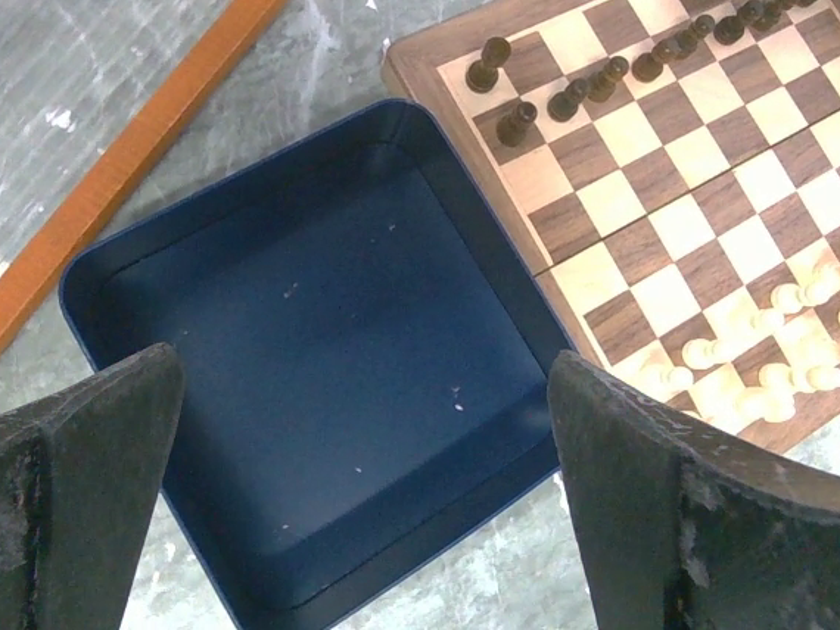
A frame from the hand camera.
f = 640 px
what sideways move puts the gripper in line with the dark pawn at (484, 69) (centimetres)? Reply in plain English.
The lateral offset of the dark pawn at (484, 69) from the gripper fingertips is 5.4 centimetres right.
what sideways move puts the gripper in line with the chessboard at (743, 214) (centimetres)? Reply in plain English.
The lateral offset of the chessboard at (743, 214) from the gripper fingertips is 20.1 centimetres right.
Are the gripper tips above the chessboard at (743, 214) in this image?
No.
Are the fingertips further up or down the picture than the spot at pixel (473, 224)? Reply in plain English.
In the picture, the fingertips appear further down.
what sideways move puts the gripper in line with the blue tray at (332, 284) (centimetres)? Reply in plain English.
The lateral offset of the blue tray at (332, 284) from the gripper fingertips is 2.5 centimetres left.
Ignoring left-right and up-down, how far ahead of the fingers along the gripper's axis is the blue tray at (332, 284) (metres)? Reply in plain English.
Ignoring sideways offset, the blue tray at (332, 284) is ahead of the fingertips along the tool axis by 0.128 metres.
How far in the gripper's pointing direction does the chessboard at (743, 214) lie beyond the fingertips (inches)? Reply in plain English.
The along-axis distance from the fingertips to the chessboard at (743, 214) works out to 6.8 inches.
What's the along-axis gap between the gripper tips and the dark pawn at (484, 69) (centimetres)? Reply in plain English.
The along-axis distance from the fingertips to the dark pawn at (484, 69) works out to 21.4 centimetres.
